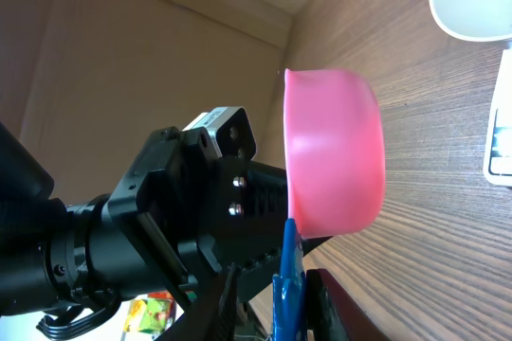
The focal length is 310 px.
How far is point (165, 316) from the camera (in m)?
2.032
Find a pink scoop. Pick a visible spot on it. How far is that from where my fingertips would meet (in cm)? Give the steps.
Where the fingertips would meet: pixel (274, 282), depth: about 9.5 cm
Pink scoop: pixel (334, 140), depth: about 10.6 cm
Ahead = object depth - fingertip depth = 10.6 - 9.5 = 1.1 cm
Right of the fingertips: about 2.0 cm
Down from the fingertips: about -4.5 cm
Total distance = sqrt(ahead^2 + right^2 + down^2) = sqrt(1.1^2 + 2.0^2 + (-4.5)^2) = 5.0 cm
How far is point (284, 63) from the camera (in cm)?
89.0
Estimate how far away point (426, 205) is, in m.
0.310
